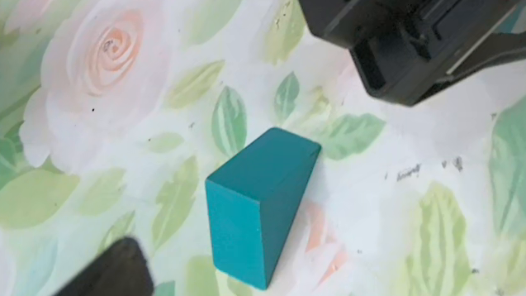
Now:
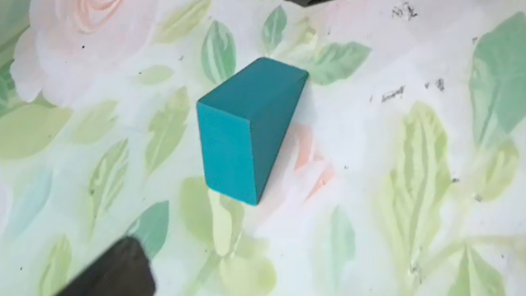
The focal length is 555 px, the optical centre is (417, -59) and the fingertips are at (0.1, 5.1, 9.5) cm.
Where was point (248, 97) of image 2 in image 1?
[260, 174]
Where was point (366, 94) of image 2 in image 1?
[380, 171]
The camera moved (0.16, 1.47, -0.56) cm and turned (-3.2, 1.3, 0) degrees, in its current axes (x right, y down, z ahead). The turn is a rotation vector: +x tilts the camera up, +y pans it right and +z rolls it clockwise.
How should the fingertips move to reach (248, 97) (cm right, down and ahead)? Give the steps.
Same point in image 1: (260, 174)
Lens distortion: small, but non-square pixels can throw off triangulation
Depth by eye ≈ 23.9 cm
Right of the camera ≈ -7.3 cm
Down from the camera ≈ 6.2 cm
From the fingertips = (right, down, depth) - fingertips = (-7.3, 6.2, 23.9) - (0.1, 5.1, 9.5) = (-7.4, 1.1, 14.4) cm
Would the fingertips close on that exact spot? no
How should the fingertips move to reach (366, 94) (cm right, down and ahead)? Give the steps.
Same point in image 1: (380, 171)
Lens distortion: small, but non-square pixels can throw off triangulation
Depth by eye ≈ 24.3 cm
Right of the camera ≈ -2.2 cm
Down from the camera ≈ 6.2 cm
From the fingertips = (right, down, depth) - fingertips = (-2.2, 6.2, 24.3) - (0.1, 5.1, 9.5) = (-2.3, 1.1, 14.8) cm
Would the fingertips close on that exact spot? no
